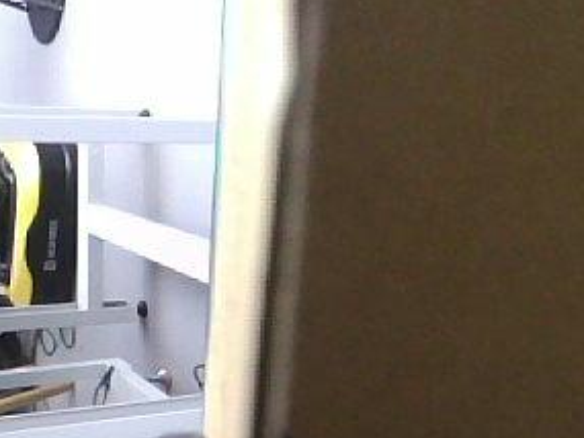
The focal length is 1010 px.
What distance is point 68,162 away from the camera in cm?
303.6

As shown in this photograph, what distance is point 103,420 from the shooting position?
198.1 cm

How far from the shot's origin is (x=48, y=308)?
297.7 cm

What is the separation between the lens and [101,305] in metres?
2.840

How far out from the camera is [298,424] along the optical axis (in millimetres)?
105

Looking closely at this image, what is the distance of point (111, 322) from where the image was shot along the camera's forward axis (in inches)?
110.91

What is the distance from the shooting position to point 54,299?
123.72 inches

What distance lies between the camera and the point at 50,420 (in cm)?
196.1
